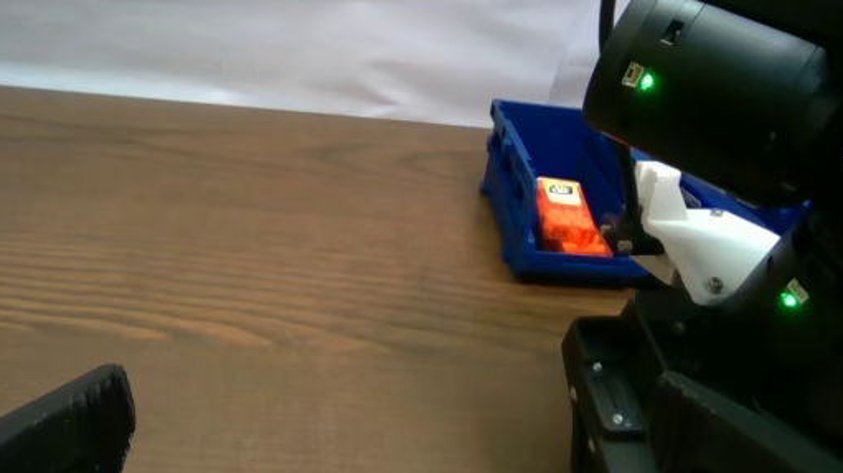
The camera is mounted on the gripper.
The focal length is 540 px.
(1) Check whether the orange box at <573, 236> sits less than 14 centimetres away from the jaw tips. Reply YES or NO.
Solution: NO.
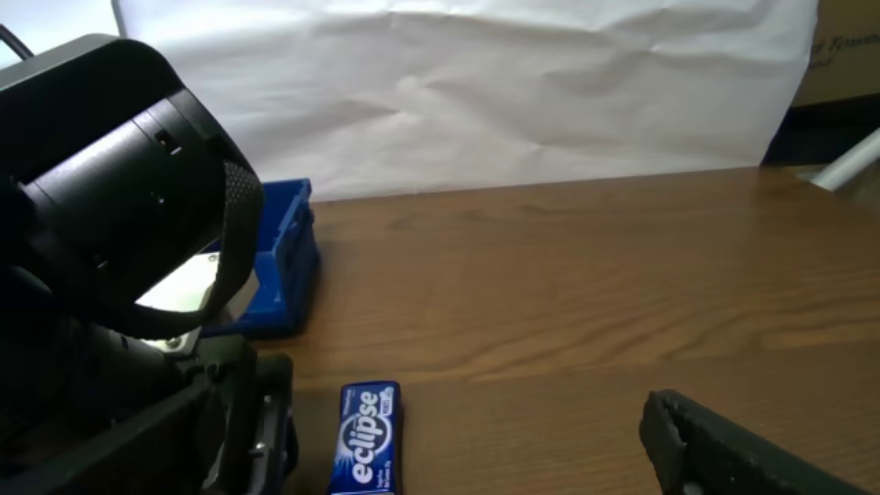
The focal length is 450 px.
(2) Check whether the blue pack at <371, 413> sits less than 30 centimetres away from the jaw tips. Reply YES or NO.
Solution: YES.
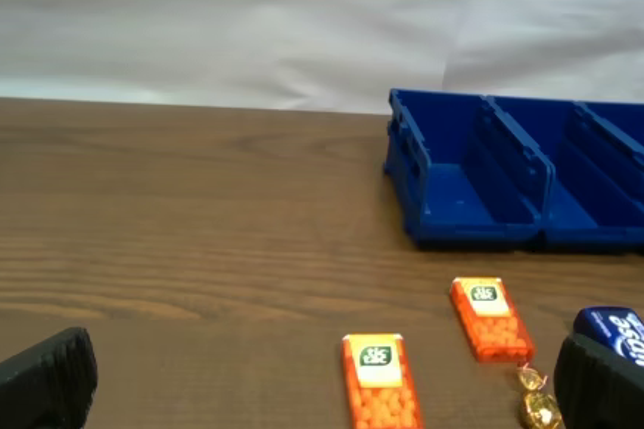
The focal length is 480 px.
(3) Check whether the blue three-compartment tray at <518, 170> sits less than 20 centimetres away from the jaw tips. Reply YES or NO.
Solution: NO.
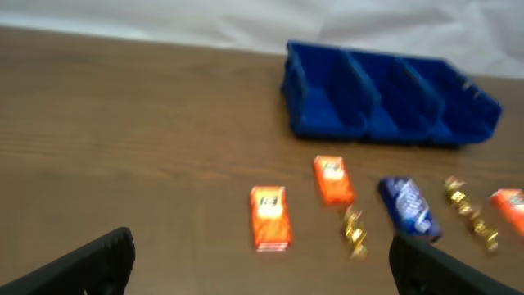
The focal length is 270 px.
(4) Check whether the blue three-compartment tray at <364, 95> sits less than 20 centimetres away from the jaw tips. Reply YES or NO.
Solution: NO.
